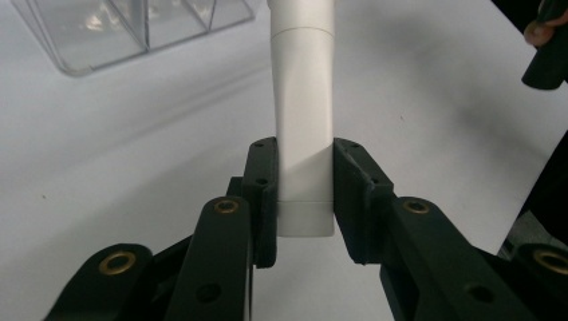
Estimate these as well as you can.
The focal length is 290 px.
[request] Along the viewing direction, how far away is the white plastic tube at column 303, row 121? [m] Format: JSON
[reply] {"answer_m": 0.093}
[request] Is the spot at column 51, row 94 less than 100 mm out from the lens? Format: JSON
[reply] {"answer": false}
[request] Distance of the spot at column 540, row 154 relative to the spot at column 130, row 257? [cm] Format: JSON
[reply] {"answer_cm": 37.4}
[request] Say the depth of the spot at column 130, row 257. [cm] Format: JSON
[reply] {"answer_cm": 5.8}
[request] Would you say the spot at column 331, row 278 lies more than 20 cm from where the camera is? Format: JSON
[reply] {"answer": false}
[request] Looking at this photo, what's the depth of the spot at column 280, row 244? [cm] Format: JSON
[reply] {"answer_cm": 15.5}
